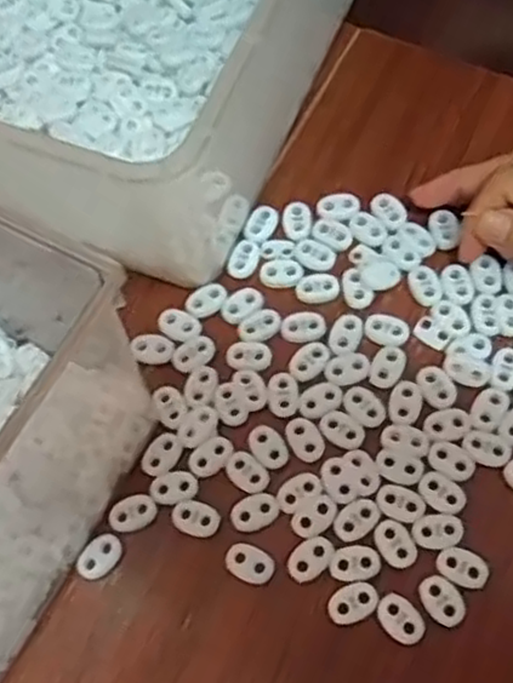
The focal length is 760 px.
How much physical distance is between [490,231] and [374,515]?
150mm

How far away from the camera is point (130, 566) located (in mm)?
355

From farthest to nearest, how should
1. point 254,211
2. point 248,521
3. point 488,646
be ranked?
point 254,211, point 248,521, point 488,646

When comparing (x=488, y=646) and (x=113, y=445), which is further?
(x=113, y=445)

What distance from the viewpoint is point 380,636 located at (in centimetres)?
32.9

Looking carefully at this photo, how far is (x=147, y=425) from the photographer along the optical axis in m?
0.378

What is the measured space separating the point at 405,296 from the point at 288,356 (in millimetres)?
69

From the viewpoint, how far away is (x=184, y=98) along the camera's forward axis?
0.440m

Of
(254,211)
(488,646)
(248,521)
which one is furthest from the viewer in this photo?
(254,211)

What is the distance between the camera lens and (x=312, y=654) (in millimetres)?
330

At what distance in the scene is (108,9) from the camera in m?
0.465

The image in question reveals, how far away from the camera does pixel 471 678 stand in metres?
0.318

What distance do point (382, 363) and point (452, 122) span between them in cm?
15.7

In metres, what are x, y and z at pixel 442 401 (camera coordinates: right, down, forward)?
(0.091, 0.029, 0.367)

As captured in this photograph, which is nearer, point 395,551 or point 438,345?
point 395,551

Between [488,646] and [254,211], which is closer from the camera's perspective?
[488,646]

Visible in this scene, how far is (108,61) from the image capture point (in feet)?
1.481

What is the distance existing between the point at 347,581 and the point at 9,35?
37.5cm

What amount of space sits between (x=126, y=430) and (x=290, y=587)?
111 mm

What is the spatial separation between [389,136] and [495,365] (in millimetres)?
159

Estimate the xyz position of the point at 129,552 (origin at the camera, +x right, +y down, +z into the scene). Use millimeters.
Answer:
(-60, 100, 357)

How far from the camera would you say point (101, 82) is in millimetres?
448

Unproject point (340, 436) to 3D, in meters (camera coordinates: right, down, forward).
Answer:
(0.041, 0.046, 0.366)
